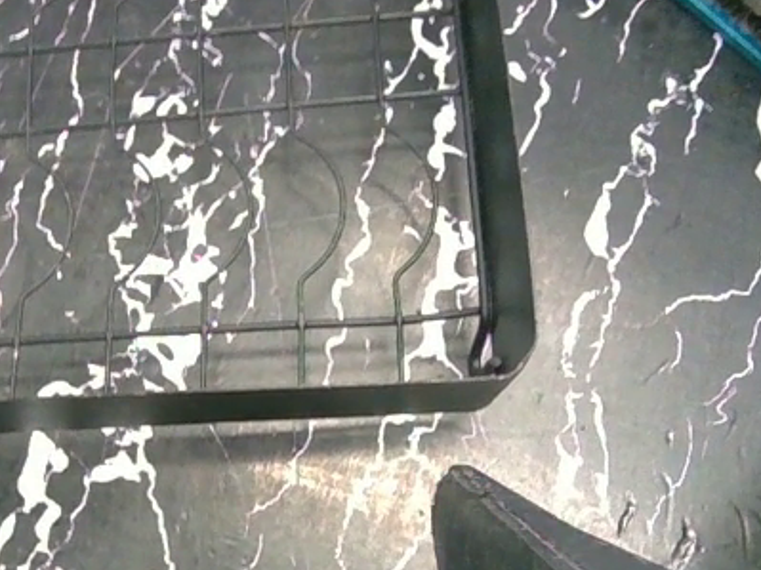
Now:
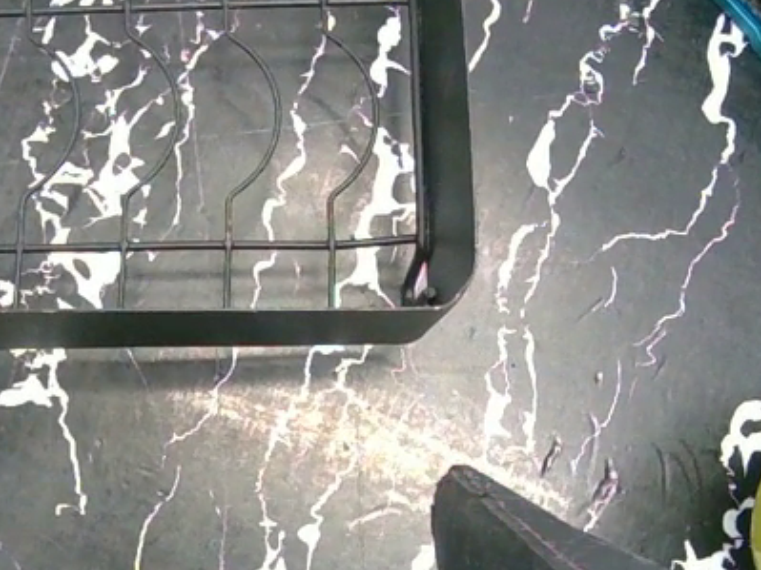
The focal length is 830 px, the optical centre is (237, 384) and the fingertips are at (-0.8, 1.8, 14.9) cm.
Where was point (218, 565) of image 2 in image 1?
out of view
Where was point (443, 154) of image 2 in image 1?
[501, 230]
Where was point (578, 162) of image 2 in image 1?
[636, 230]
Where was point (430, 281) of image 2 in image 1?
[495, 350]
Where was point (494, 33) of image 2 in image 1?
[545, 114]
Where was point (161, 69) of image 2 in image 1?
[232, 165]
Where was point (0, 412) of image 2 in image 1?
[93, 488]
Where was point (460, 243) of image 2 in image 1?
[522, 312]
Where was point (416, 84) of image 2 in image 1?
[472, 166]
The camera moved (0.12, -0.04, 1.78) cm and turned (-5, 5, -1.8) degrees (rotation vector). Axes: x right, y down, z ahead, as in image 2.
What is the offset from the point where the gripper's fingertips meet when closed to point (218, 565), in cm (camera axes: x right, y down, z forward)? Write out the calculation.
Match in image 1: out of view, so can't triangulate
Estimated depth ≈ 28.8 cm
Right of the camera = (x - centre x) * depth / focal length = (218 - 237) * 28.8 / 830 = -0.7 cm
Down from the camera = (y - centre y) * depth / focal length = (565 - 384) * 28.8 / 830 = 6.3 cm
Offset = (right, down, depth) - fingertips = (-0.7, 6.3, 28.8) - (-0.8, 1.8, 14.9) = (0.1, 4.5, 13.9) cm
Would closing now pinch that exact spot? no
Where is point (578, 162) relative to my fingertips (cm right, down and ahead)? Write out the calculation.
Match in image 1: (636, 230)
Lens distortion: small, but the point shifts too little to triangulate reliably
Estimated depth ≈ 31.1 cm
Right of the camera = (x - centre x) * depth / focal length = (578 - 237) * 31.1 / 830 = 12.8 cm
Down from the camera = (y - centre y) * depth / focal length = (162 - 384) * 31.1 / 830 = -8.3 cm
Offset = (right, down, depth) - fingertips = (12.8, -8.3, 31.1) - (-0.8, 1.8, 14.9) = (13.6, -10.1, 16.2) cm
Would closing now pinch that exact spot? no
